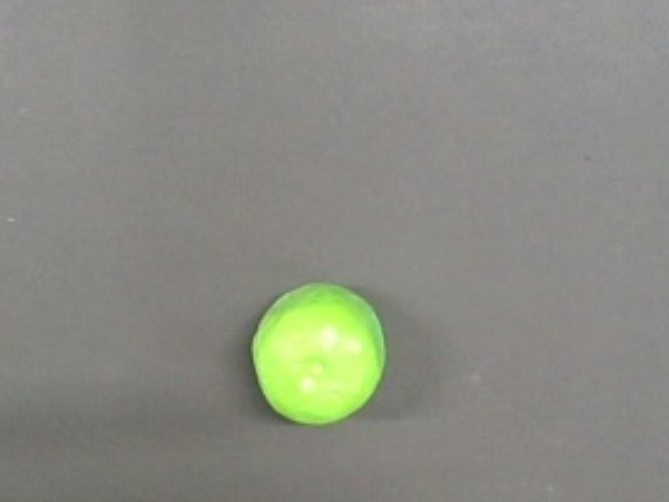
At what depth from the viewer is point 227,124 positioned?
0.560 metres

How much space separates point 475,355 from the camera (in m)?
0.576

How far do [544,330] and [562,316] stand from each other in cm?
1.4

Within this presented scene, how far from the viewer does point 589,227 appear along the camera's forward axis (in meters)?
0.565

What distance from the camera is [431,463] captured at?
1.922ft

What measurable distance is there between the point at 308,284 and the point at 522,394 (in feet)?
0.486

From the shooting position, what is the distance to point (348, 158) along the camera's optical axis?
1.842 ft

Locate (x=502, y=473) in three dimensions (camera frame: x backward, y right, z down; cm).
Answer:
(-58.6, 10.6, 14.0)

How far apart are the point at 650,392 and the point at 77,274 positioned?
0.356 meters

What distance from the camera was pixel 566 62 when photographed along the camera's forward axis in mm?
553

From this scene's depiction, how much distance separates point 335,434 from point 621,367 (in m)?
0.180

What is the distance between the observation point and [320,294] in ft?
1.762

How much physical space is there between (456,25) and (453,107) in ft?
0.148

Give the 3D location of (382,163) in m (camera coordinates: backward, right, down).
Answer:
(-0.562, 0.028, -0.050)

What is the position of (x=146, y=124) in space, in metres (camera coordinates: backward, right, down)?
(-0.560, -0.109, -0.072)

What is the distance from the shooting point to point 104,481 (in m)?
0.590

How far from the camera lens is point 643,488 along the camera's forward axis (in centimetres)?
58.6

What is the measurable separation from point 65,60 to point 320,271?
0.624 feet

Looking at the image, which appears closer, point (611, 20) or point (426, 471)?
point (611, 20)
